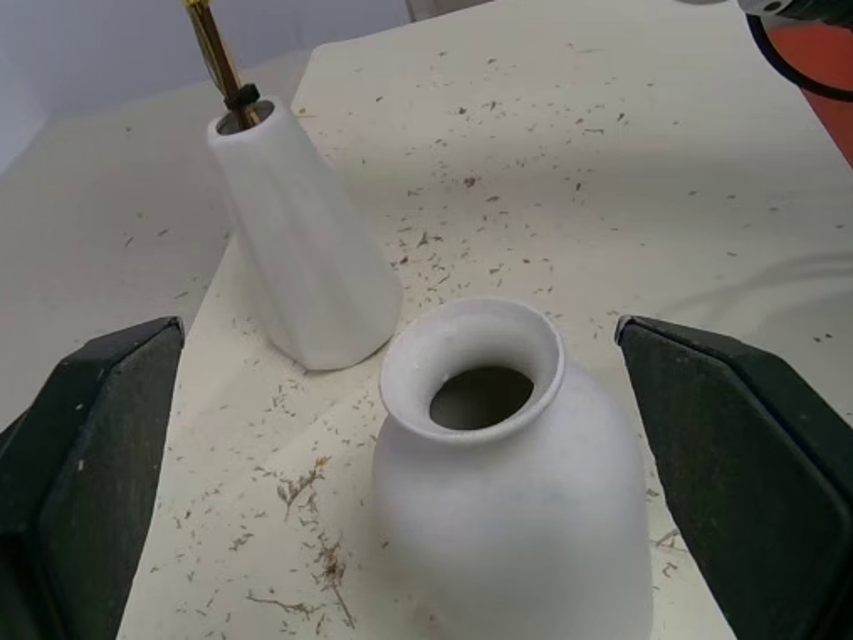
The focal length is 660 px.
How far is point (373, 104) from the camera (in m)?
0.58
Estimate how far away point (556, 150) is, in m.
0.44
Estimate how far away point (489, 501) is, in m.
0.16
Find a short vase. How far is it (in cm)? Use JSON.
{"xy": [512, 511], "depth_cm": 16.2}
